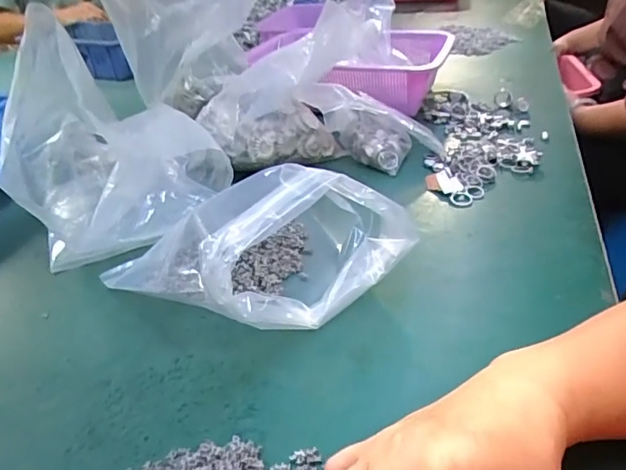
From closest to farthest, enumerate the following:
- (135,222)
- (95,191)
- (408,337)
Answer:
(408,337) < (135,222) < (95,191)

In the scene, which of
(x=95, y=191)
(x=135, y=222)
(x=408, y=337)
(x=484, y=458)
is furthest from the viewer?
(x=95, y=191)

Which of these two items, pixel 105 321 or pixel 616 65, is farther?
pixel 616 65

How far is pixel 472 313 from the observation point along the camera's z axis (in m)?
0.375

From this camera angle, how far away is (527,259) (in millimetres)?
425

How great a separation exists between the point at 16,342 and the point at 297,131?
0.350 m

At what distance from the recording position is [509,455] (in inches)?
7.97

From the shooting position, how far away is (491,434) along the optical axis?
20.7 centimetres

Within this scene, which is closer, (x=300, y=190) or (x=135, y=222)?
(x=300, y=190)

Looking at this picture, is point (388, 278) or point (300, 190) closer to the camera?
point (300, 190)

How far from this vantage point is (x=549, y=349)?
0.875ft

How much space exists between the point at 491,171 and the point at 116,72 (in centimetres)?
75.5

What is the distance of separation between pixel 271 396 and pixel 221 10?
0.483m

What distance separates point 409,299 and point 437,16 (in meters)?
0.978

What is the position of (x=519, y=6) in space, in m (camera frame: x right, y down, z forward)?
(0.477, -0.524, 1.132)

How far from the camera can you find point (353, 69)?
2.183 ft

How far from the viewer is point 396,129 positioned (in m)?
0.579

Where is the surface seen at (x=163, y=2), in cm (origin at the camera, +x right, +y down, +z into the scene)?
(-17.8, -27.9, 60.9)

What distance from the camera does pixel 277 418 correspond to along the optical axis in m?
0.307

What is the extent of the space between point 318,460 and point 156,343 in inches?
6.19

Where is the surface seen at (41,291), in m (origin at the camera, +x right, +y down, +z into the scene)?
(-0.231, 0.048, 0.435)

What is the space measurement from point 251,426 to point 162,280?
173 mm

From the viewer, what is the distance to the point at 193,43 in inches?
26.27
